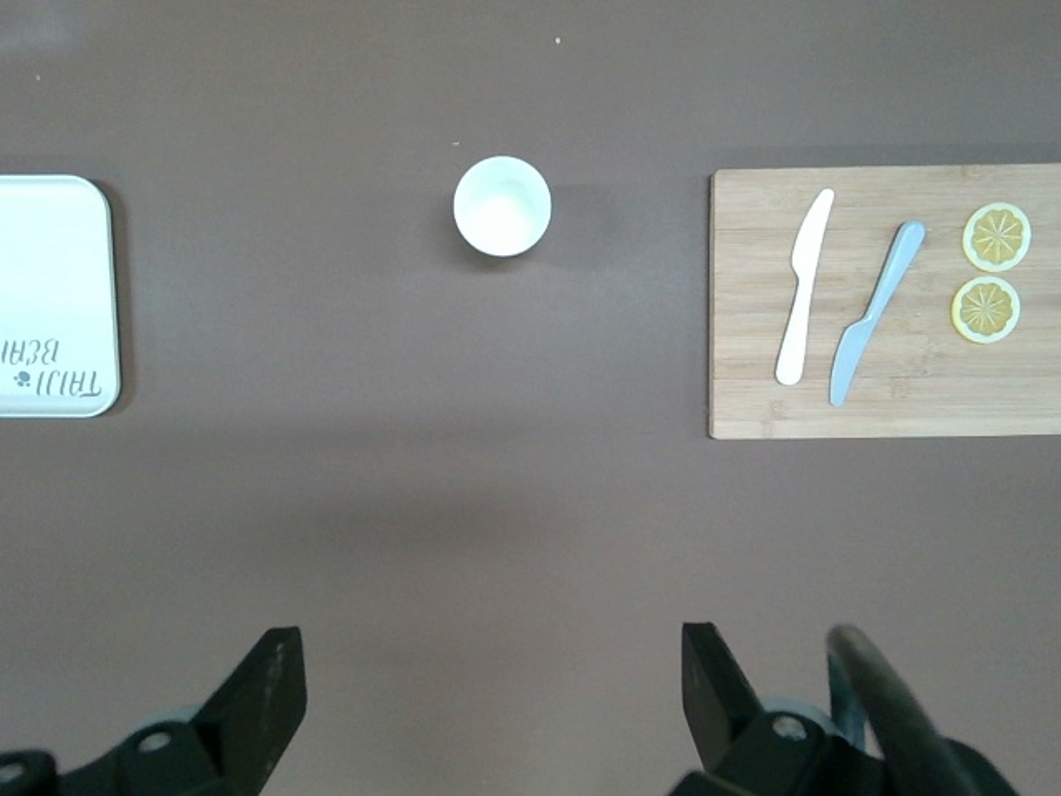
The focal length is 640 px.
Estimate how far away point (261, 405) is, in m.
0.601
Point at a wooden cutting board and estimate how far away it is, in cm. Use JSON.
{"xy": [746, 299], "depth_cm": 56.9}
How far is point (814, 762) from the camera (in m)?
0.096
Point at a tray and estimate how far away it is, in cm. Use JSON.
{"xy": [58, 373], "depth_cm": 60.0}
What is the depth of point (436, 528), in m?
0.607
